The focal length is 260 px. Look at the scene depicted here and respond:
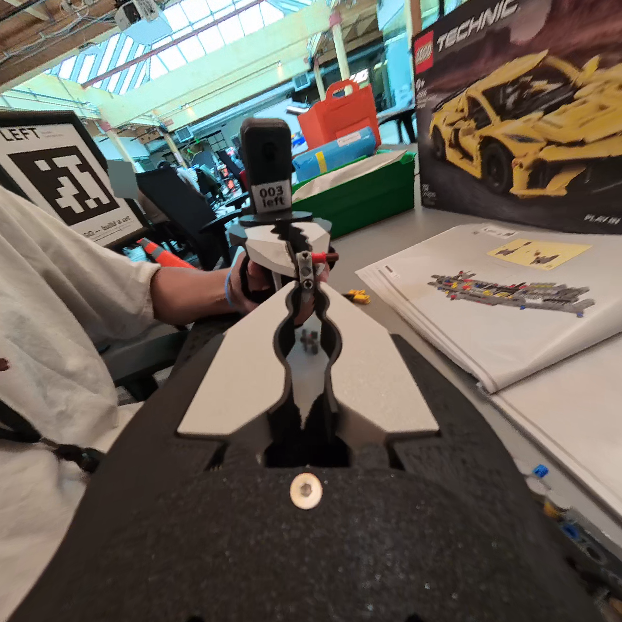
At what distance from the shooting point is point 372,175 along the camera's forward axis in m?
0.496

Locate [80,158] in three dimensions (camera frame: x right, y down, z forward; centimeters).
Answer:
(-56.1, -36.9, 63.4)

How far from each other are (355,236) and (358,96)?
107.2 cm

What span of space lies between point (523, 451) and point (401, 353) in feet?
0.499

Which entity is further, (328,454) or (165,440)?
(328,454)

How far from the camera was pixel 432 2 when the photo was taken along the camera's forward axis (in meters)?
4.378

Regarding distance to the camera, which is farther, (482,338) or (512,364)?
(482,338)

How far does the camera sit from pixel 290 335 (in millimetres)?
106

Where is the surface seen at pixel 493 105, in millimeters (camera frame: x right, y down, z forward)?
(234, -263, 334)

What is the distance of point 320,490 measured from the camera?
5.0 cm

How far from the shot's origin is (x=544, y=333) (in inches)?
8.06

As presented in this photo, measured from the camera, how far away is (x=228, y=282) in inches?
13.07

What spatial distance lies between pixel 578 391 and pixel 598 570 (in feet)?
0.360

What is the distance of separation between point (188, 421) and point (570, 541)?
0.164m

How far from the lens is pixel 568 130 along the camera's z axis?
0.911 feet

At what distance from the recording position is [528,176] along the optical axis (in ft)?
1.090
